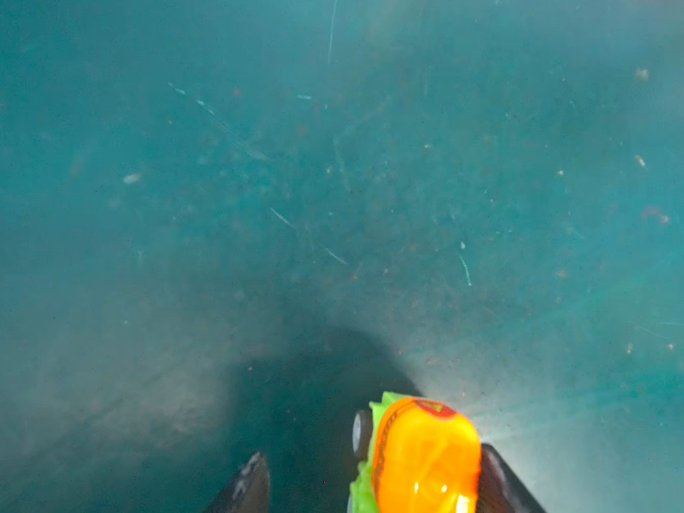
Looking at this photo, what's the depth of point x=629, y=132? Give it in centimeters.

14.0

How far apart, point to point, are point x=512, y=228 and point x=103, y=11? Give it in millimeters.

153

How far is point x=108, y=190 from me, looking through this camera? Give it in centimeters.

10.8

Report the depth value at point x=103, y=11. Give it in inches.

4.5

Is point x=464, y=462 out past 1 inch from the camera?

Yes.

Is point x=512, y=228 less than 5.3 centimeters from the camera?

No.

